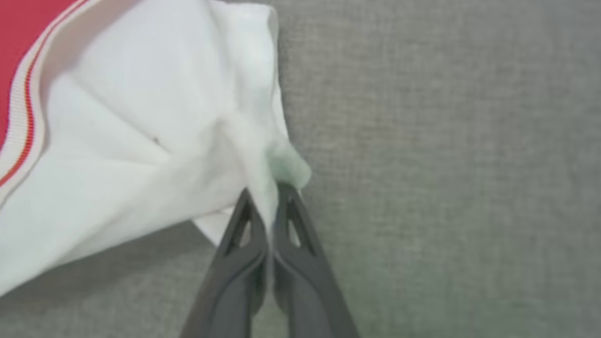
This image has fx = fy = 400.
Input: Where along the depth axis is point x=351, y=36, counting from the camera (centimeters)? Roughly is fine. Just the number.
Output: 15
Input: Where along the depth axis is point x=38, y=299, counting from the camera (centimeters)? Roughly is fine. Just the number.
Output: 12
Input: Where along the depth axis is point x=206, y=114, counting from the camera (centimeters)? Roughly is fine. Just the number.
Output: 13
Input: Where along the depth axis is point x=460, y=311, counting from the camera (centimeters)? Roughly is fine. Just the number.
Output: 12
